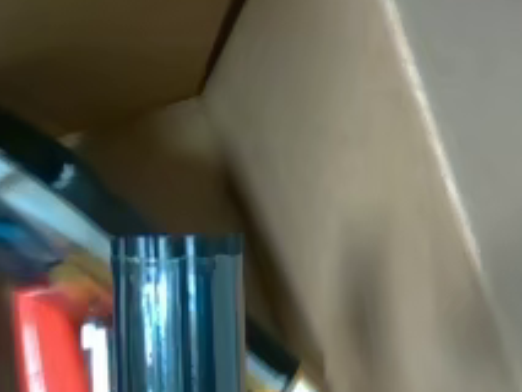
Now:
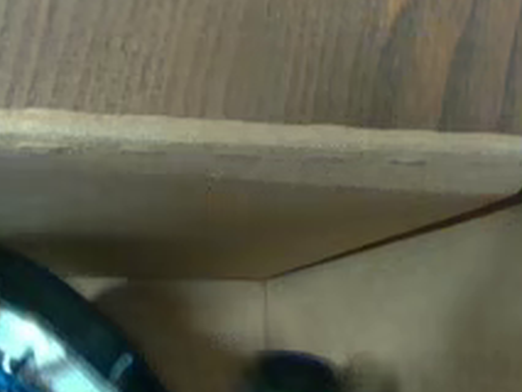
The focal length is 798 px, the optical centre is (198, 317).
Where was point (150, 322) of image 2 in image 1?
[107, 167]
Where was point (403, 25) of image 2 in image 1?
out of view
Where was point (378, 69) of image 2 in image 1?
out of view
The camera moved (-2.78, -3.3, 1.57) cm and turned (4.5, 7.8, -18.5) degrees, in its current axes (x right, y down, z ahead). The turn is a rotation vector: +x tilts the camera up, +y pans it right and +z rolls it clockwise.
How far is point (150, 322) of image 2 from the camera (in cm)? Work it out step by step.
Match in image 1: (107, 167)
Lens distortion: small
Without the rotation = (107, 167) rotated by (-4.5, -7.8, 18.5) degrees = (42, 189)
Parallax in y = 189 - 322 = -133 px
Pixels from centre = 189 - 317 = -128 px
Depth = (focal length * move down - pixels from centre * move ahead) / parallax = (798 * (-3.3) - (-128) * 1.57) / (-133) = (-2633.4 - (-200.96)) / (-133) = -2432.44 / (-133) = 18.3 cm
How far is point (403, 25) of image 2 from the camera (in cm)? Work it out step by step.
Match in image 1: out of view, so can't triangulate
Depth ≈ 20.7 cm
